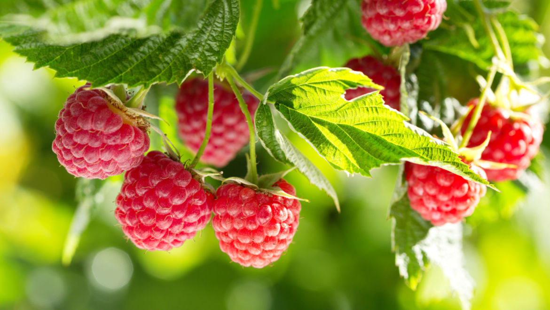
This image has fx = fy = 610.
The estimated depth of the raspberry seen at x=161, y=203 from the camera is 13.3 cm.
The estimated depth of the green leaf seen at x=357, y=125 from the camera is 12.7 cm.
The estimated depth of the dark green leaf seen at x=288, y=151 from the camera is 13.1 cm.
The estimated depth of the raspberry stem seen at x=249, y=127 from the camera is 13.5 cm.
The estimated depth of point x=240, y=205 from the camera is 13.3 cm.
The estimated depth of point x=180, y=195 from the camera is 13.3 cm.
